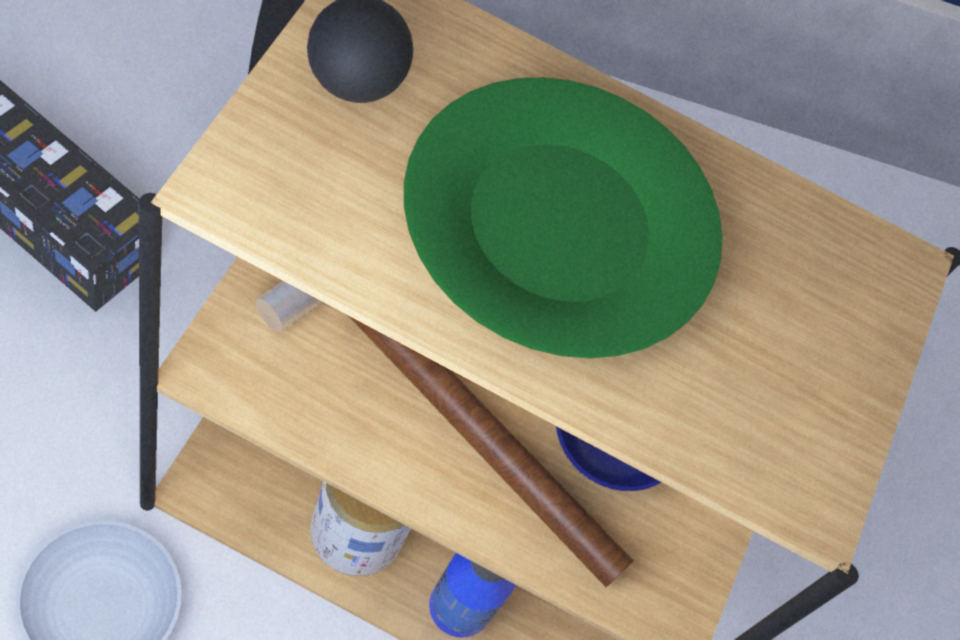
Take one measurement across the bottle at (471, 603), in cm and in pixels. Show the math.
Actual size ≈ 4.8 cm
Opposite edges: (437, 584), (492, 615)
Size in the image = sqrt((492 - 437)^2 + (615 - 584)^2) = 63 px
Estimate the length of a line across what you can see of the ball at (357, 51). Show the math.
Actual size ≈ 5.5 cm
Opposite edges: (307, 51), (413, 51)
Size in the image = 413 - 307 = 106 px
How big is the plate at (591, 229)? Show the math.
Actual size ≈ 17.5 cm
Opposite edges: (410, 154), (715, 280)
Size in the image = sqrt((715 - 410)^2 + (280 - 154)^2) = 330 px
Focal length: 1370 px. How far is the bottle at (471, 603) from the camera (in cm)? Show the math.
Depth = focal length * actual size / size in the image = 1370 * 4.8 / 63 = 104.4 cm
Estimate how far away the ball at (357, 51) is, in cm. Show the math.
Depth = focal length * actual size / size in the image = 1370 * 5.5 / 106 = 71.1 cm
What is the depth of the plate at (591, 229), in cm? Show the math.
Depth = focal length * actual size / size in the image = 1370 * 17.5 / 330 = 72.7 cm
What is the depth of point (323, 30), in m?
0.712
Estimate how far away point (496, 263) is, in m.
0.718
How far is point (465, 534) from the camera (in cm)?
87.7
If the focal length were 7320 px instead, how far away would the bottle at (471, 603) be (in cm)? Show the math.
Depth = focal length * actual size / size in the image = 7320 * 4.8 / 63 = 557.7 cm
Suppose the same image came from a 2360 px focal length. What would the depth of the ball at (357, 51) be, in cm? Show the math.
Depth = focal length * actual size / size in the image = 2360 * 5.5 / 106 = 122.5 cm
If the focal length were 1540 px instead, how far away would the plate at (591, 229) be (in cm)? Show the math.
Depth = focal length * actual size / size in the image = 1540 * 17.5 / 330 = 81.7 cm
